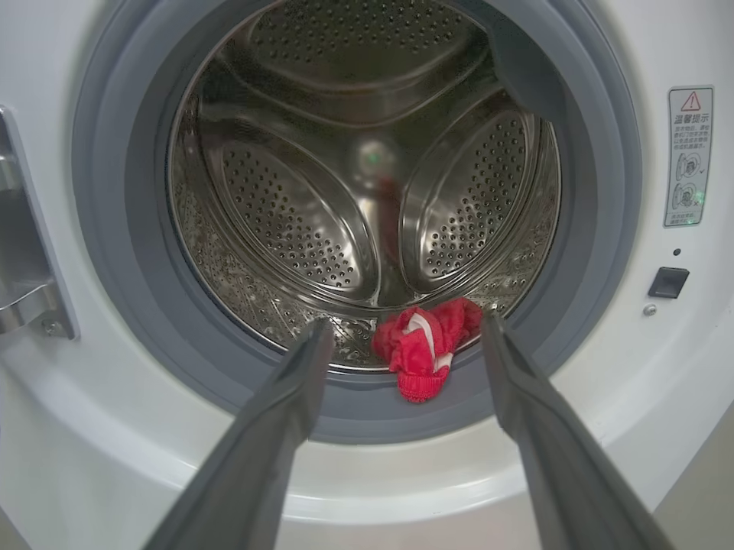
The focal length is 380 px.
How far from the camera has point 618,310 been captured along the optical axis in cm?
23.2

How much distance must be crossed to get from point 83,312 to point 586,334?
1.072ft

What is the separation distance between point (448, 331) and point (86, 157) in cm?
27.6

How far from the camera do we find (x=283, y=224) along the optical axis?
562 millimetres

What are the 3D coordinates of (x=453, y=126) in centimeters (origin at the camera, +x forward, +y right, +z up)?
(47.7, 11.6, 19.7)

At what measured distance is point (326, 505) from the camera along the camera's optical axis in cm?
31.6

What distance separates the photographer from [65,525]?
1.068 ft

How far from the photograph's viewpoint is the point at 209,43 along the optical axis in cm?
19.1

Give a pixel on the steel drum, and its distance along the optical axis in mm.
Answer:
(368, 190), 546 mm

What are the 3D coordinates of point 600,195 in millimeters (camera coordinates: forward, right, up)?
(196, 133, 45)

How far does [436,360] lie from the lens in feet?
1.028

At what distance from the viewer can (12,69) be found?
17.7 cm

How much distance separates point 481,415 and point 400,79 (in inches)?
15.84

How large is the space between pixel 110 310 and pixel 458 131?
42.4 cm

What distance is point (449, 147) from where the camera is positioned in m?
0.491

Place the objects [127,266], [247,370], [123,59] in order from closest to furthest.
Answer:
[123,59] → [127,266] → [247,370]

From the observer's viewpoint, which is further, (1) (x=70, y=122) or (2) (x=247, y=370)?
(2) (x=247, y=370)
